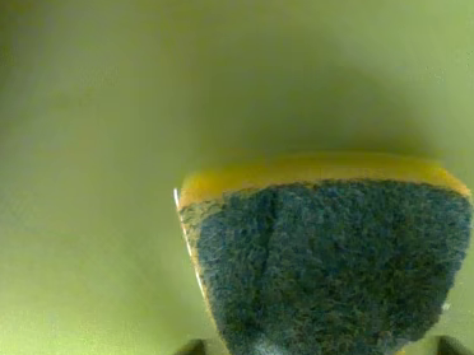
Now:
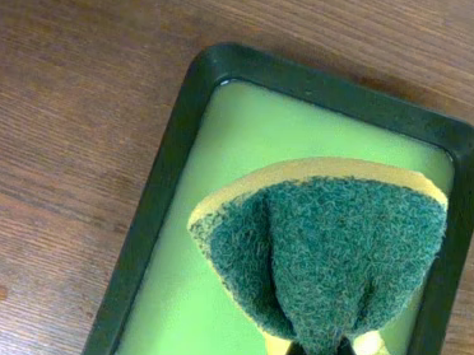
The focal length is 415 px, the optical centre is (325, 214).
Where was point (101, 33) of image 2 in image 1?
out of view
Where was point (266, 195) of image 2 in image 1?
moved
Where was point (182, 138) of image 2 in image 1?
out of view
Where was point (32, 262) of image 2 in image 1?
out of view
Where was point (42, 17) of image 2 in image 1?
out of view
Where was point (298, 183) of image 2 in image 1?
moved
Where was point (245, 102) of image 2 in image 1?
out of view
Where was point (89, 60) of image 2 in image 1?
out of view
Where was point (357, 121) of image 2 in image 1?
out of view
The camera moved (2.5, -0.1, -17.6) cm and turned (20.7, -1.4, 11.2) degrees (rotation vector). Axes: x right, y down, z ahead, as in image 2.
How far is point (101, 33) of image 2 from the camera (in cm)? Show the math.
Same point in image 1: out of view, so can't triangulate
Estimated depth: about 27.8 cm
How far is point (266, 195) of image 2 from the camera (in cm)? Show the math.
Same point in image 1: it moved, so can't triangulate
Estimated depth: about 8.3 cm
